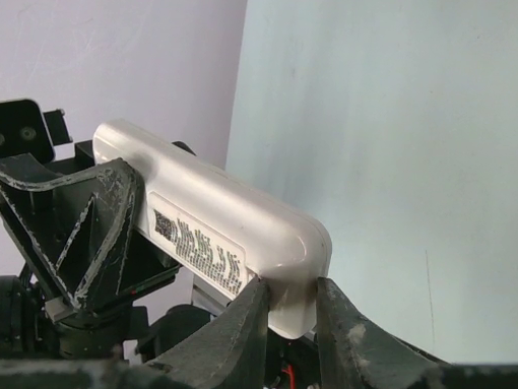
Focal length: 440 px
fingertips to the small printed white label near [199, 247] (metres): 0.041
